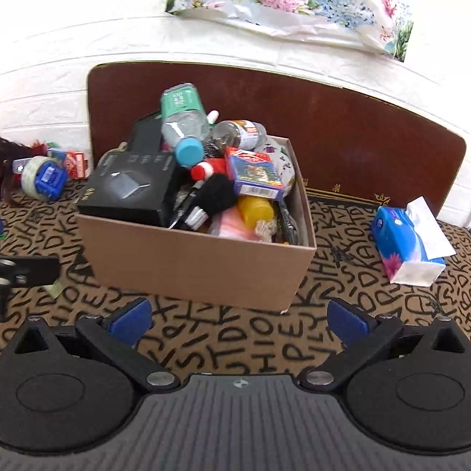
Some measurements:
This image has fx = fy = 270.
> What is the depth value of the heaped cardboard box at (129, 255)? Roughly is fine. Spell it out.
twenty-eight centimetres
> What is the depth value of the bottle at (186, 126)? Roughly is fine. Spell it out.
twenty-nine centimetres
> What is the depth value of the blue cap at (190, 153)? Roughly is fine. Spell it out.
twenty-eight centimetres
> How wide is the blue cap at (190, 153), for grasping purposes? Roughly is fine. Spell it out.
three centimetres
